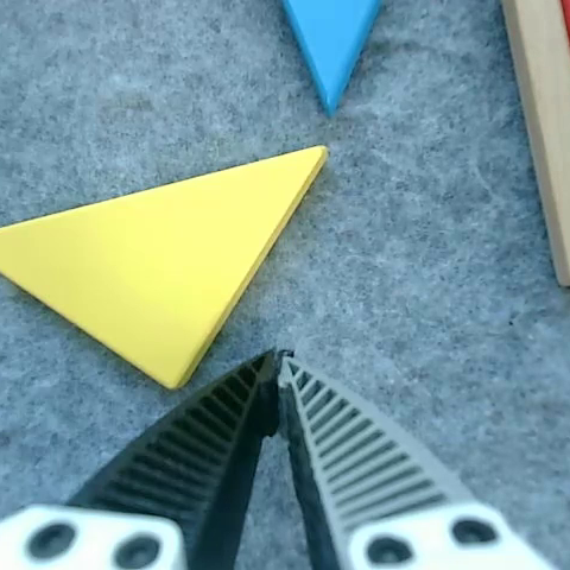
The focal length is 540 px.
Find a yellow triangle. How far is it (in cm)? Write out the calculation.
Location: (156, 267)
Opposite edges: (142, 191), (189, 375)
Size in pixels = sqrt((189 - 142)**2 + (375 - 191)**2) = 190 px
Real size ~ 4.5 cm
Depth = focal length * real size / size in pixels = 540 * 4.5 / 190 = 12.8 cm
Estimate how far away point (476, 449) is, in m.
0.12
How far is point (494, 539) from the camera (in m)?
0.07
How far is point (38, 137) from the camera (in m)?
0.14
